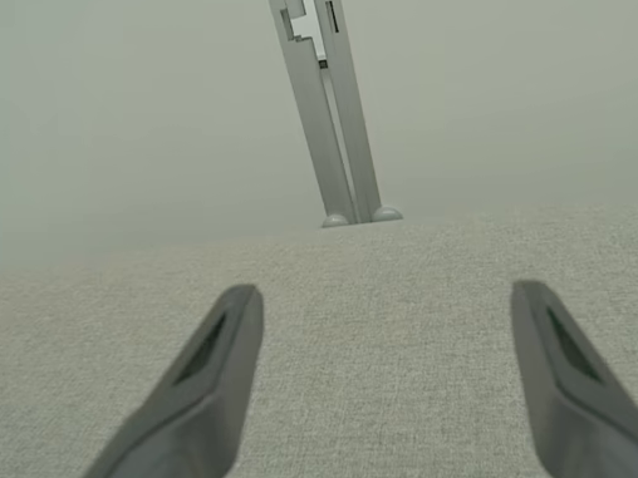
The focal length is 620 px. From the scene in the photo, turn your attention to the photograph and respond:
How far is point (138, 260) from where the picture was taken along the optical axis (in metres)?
0.521

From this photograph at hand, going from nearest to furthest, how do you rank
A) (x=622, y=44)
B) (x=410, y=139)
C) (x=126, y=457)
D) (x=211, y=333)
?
(x=126, y=457), (x=211, y=333), (x=622, y=44), (x=410, y=139)

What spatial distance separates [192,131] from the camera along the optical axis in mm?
815

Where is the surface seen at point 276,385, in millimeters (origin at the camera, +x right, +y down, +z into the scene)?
(-21, 75, 314)

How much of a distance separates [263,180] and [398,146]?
0.186 metres

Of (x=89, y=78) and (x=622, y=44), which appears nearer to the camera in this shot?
(x=622, y=44)

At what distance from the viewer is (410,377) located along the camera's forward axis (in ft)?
0.974

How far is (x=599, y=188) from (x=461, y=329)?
501 millimetres

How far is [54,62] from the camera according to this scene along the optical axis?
810 mm

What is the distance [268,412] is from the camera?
0.299 m

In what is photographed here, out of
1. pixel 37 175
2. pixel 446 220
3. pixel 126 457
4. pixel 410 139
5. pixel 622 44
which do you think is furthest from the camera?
pixel 37 175

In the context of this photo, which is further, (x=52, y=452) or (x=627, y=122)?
(x=627, y=122)

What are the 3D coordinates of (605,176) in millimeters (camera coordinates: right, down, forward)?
(347, -75, 726)

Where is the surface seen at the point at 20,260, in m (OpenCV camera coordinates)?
(-0.449, 0.033, 0.967)

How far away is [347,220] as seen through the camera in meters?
0.833

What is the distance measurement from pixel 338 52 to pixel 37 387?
0.511m

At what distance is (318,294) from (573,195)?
48.2cm

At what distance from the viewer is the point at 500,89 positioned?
0.708 m

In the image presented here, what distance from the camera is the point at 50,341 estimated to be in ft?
1.369

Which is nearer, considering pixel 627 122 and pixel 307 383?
pixel 307 383

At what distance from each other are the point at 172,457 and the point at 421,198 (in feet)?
2.422

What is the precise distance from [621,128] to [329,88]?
13.65 inches

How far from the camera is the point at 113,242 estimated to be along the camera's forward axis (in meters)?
0.916
